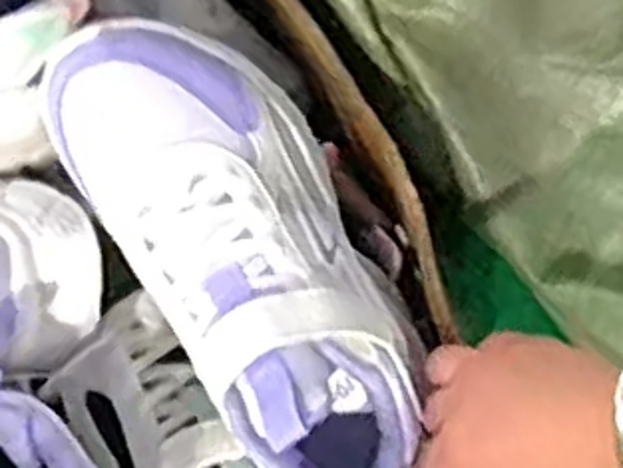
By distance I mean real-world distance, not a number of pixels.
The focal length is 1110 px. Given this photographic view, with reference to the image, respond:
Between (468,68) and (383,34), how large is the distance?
2.08 inches

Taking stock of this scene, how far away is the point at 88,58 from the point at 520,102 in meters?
0.248

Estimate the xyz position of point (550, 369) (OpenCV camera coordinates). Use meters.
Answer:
(0.098, 0.055, 0.450)

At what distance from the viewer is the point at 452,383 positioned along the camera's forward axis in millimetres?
471

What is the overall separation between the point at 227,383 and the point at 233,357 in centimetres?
1.2

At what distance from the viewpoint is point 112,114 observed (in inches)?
18.60

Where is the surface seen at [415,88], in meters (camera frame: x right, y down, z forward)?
(0.057, -0.080, 0.605)

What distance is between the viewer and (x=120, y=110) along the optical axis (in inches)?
18.62

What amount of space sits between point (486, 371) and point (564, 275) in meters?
0.171

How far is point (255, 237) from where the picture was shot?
464mm

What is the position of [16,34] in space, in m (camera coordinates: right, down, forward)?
(-0.128, -0.089, 0.510)

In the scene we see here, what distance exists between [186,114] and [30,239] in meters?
0.084

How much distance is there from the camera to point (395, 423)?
47.4 centimetres

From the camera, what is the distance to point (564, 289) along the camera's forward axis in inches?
24.14

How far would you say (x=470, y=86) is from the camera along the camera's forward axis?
2.026 ft

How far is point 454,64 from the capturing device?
2.006ft

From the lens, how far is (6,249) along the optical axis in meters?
0.487
